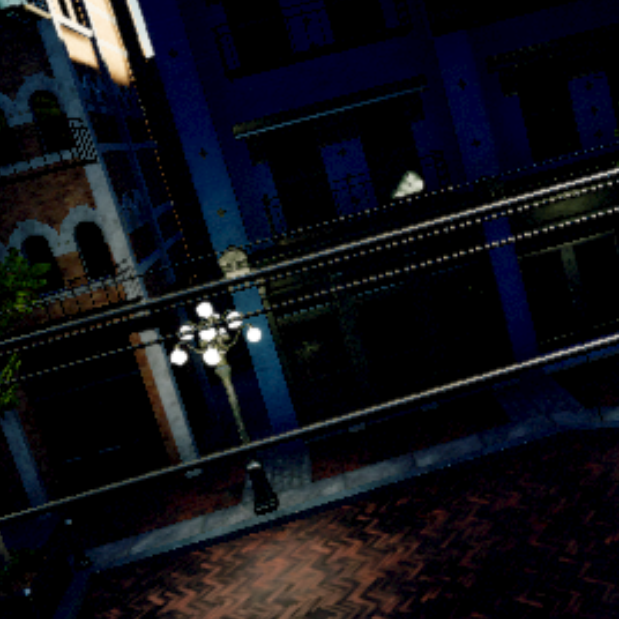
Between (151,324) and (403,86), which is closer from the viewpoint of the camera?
(403,86)

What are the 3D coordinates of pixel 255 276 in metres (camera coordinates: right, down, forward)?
(-0.16, -0.12, 2.37)

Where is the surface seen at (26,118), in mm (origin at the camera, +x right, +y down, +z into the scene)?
(-5135, -3573, 13865)

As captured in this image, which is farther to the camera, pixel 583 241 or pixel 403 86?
pixel 583 241

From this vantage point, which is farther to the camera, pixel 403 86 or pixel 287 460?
pixel 287 460

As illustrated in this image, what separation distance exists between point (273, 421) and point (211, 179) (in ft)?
15.9

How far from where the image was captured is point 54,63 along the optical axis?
13.5 metres

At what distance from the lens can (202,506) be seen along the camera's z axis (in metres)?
13.9

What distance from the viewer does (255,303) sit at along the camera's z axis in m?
14.3

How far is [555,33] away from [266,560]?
10686mm

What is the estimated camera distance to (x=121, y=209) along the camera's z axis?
1510cm

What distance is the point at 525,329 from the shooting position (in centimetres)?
1446

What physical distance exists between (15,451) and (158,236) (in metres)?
5.34

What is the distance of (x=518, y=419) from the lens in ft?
43.6

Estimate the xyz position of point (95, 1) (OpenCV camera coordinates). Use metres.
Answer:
(-5.12, -7.56, 17.88)

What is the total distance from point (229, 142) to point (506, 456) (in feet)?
24.7

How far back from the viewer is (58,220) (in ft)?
47.0

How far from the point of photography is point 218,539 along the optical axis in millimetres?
12696

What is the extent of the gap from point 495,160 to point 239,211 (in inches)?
196

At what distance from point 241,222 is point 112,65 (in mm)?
6653

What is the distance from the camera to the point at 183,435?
49.8 feet
